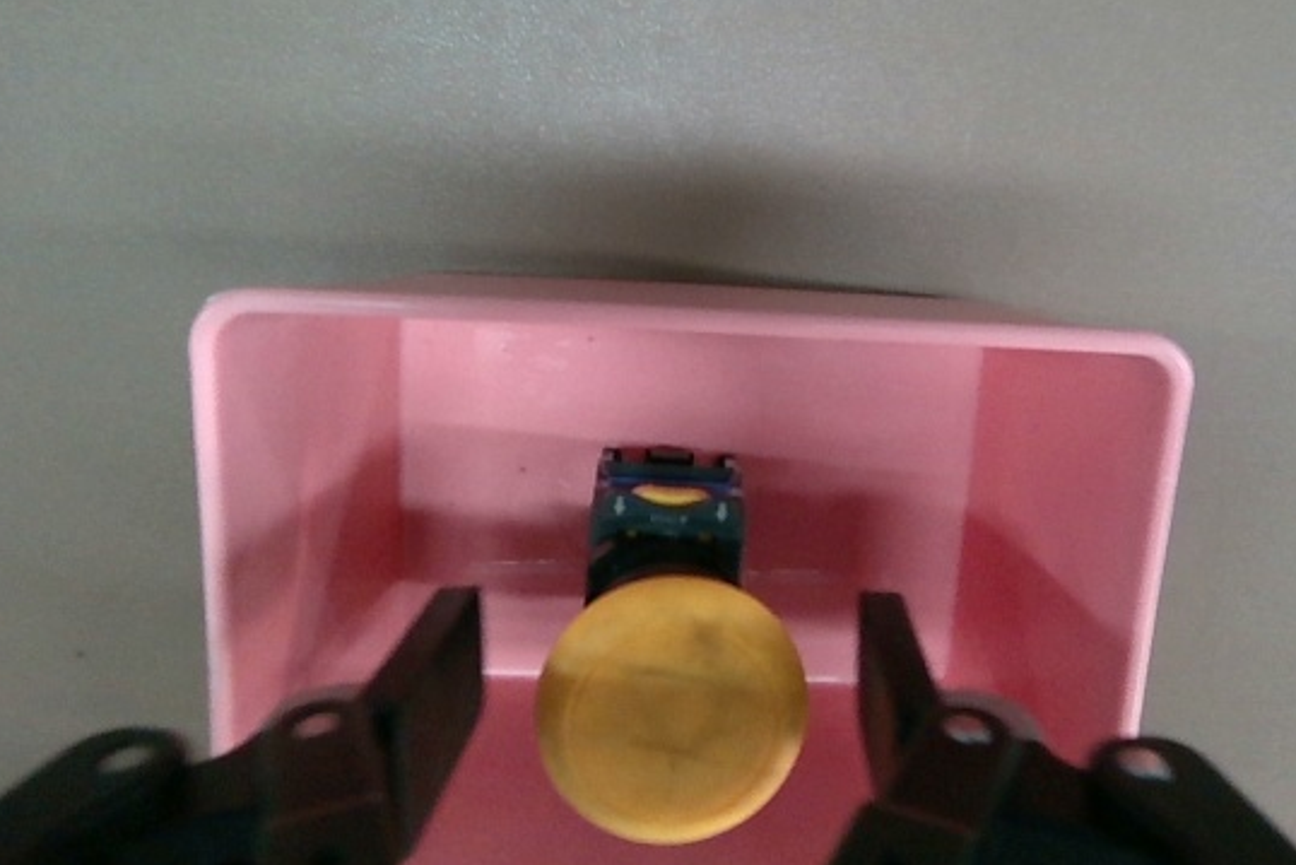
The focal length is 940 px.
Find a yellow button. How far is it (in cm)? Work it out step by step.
Location: (673, 714)
Opposite edges: (538, 709), (805, 709)
Size in the image = 805 - 538 = 267 px
Real size ≈ 3.8 cm
Distance from the camera = focal length × real size / size in the image = 940 × 3.8 / 267 = 13.4 cm
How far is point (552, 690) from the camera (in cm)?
13.3
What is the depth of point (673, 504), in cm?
16.7
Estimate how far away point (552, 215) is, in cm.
19.9
